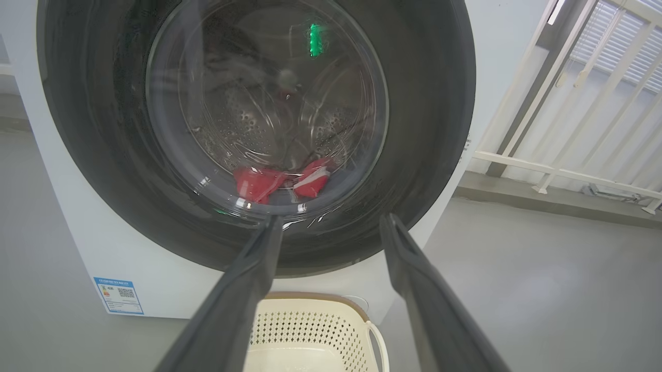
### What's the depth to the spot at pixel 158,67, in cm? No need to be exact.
The depth is 28cm.

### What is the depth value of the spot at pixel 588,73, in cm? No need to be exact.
Close to 118cm.

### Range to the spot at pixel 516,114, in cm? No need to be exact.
Depth: 130cm.

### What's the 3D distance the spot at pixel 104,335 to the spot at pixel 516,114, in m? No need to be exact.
Straight line: 1.79m.

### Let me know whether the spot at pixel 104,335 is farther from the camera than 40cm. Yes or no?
yes

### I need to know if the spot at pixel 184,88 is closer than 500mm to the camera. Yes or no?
yes

